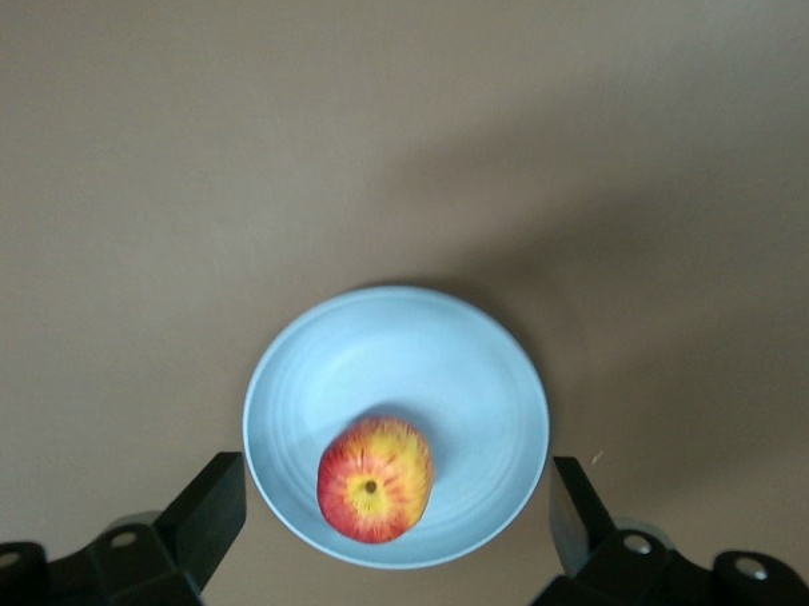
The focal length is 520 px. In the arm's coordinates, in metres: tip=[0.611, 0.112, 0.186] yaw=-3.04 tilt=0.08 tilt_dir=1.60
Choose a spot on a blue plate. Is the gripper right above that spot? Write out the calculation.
Blue plate: pixel (417, 355)
Spot straight below the gripper: (417, 339)
Gap right in the picture ≈ 0.000 m
Gap up in the picture ≈ -0.011 m
Picture right, in the arm's axes = (cos(yaw), sin(yaw)) = (cos(-3.04), sin(-3.04)) = (-0.995, -0.101)
Picture up, in the arm's axes = (-sin(yaw), cos(yaw)) = (0.101, -0.995)
Move = gap right × picture right + gap up × picture up = 0.000 × (-0.995, -0.101) + (-0.011) × (0.101, -0.995) = (-0.001, 0.011) m
New position = tip + move = (0.611, 0.112) + (-0.001, 0.011) = (0.610, 0.123) m
Length of the move = √((-0.001)² + 0.011²) = 0.011 m
Lined up (within 0.02 m)? 0.011 < 0.02, so yes
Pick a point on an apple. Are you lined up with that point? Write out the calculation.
Apple: pixel (375, 471)
Spot straight below the gripper: (417, 339)
Gap right in the picture ≈ -0.025 m
Gap up in the picture ≈ -0.067 m
Picture right, in the arm's axes = (cos(yaw), sin(yaw)) = (cos(-3.04), sin(-3.04)) = (-0.995, -0.101)
Picture up, in the arm's axes = (-sin(yaw), cos(yaw)) = (0.101, -0.995)
Move = gap right × picture right + gap up × picture up = -0.025 × (-0.995, -0.101) + (-0.067) × (0.101, -0.995) = (0.018, 0.069) m
New position = tip + move = (0.611, 0.112) + (0.018, 0.069) = (0.629, 0.181) m
Length of the move = √(0.018² + 0.069²) = 0.071 m
Lined up (within 0.02 m)? 0.071 ≥ 0.02, so no
